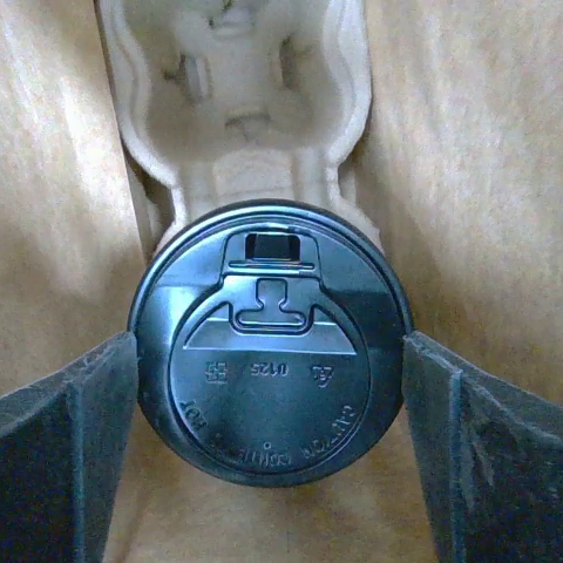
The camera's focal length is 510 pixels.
How far is the black lid from my fingertips? A rough figure will do. Tell me briefly.
The black lid sits 1 cm from the gripper's fingertips.
